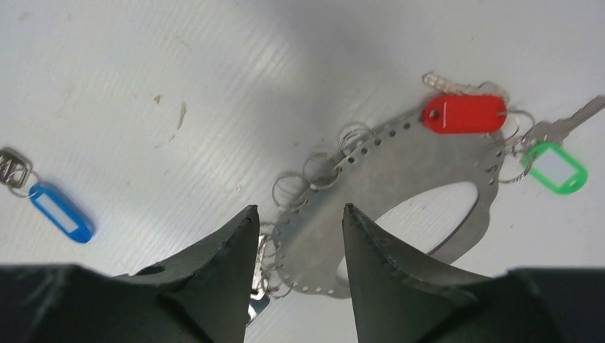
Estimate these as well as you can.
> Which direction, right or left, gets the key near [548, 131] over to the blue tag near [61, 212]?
left
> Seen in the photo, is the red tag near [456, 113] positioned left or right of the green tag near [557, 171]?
left
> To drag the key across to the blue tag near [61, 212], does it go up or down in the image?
down
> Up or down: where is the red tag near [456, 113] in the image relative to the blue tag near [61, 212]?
up
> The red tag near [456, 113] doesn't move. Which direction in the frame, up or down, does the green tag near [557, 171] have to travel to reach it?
up
